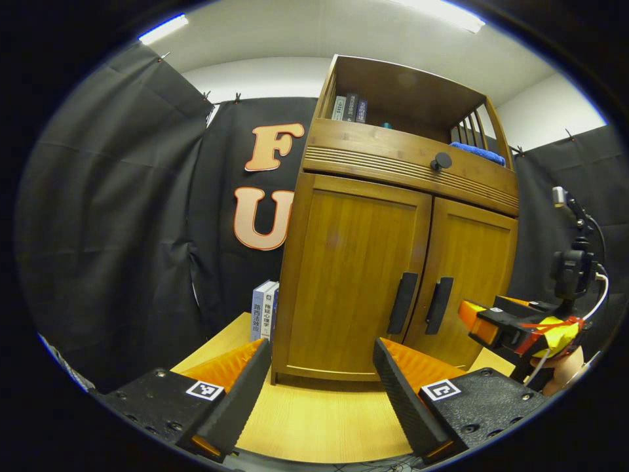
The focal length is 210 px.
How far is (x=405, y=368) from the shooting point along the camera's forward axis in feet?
0.30

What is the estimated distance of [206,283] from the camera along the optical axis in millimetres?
1016

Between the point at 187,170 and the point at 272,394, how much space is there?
1.15m

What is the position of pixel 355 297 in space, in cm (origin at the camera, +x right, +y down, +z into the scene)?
(8.2, 14.1, 40.1)

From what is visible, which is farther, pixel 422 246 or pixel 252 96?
pixel 252 96

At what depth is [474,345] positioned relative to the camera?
1.205 ft

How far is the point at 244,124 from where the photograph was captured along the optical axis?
1.02 metres

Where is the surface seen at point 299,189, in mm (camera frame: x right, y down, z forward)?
(-31, -106, 408)

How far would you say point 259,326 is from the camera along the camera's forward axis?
0.63m

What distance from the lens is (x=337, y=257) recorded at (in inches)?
15.88

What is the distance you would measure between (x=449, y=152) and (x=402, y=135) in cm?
12.6

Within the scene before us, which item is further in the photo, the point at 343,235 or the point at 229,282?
the point at 229,282

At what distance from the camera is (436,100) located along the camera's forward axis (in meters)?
0.58

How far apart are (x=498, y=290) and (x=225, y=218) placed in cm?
117.4

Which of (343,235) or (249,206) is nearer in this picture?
(343,235)

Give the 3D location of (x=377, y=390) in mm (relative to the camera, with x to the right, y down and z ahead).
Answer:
(181, 524, 443)

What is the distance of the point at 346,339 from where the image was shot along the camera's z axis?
1.322ft

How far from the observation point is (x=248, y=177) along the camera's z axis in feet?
3.31

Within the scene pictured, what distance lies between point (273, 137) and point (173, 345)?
135.4 cm

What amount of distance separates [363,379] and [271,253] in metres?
0.76

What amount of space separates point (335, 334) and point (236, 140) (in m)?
1.15

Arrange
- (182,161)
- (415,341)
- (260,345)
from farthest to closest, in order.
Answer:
(182,161) → (415,341) → (260,345)

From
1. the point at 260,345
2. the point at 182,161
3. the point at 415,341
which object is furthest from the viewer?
the point at 182,161
